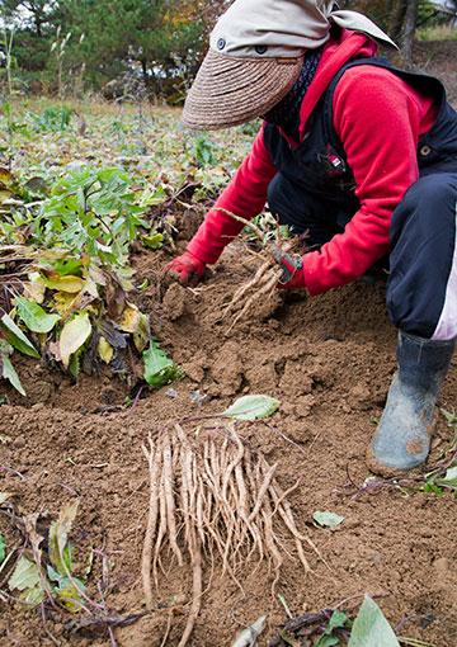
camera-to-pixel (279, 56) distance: 1.9 meters
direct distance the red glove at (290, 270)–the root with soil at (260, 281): 0.1 meters
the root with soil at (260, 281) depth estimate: 2.1 meters
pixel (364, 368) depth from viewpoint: 2.0 meters
